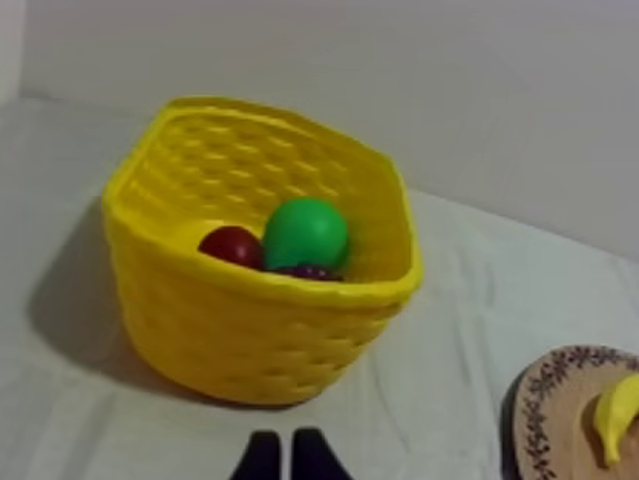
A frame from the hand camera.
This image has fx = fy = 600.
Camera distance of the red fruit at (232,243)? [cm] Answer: Estimated at 40.8cm.
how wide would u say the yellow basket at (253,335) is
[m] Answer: 0.164m wide.
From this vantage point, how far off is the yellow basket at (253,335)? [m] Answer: Around 0.299m.
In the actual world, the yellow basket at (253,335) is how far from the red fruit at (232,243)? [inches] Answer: It comes to 4.9in.
